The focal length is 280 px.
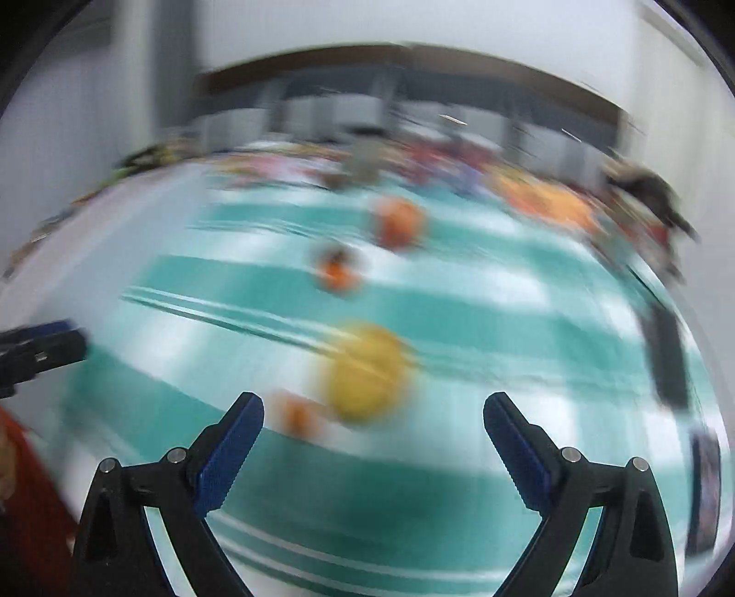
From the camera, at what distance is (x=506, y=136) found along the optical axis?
1.017 metres

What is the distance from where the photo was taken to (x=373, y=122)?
1.083 meters

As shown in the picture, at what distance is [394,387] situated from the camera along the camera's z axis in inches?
6.15

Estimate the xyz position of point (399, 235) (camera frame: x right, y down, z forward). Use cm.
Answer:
(3.2, -9.3, 32.0)

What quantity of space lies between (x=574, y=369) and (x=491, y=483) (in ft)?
0.458

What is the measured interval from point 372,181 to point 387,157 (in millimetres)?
57

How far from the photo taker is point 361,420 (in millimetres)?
180

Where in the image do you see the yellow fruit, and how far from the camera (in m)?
(368,373), 0.153 m

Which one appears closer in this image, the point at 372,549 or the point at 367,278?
the point at 372,549

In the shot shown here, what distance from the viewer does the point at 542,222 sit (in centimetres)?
42.9

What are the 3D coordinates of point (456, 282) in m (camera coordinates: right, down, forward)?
(0.089, -0.035, 0.289)

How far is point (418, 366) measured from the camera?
21.3 cm

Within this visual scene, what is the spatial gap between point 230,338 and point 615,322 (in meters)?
0.426

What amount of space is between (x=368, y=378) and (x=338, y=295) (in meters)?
0.129

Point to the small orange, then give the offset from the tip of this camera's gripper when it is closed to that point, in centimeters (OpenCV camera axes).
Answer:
(299,416), offset (-5.0, 3.1, 5.0)

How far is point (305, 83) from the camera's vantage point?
1009 millimetres

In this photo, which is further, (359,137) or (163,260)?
(359,137)

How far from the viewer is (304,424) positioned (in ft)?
0.576

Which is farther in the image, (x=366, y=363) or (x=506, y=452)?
(x=366, y=363)
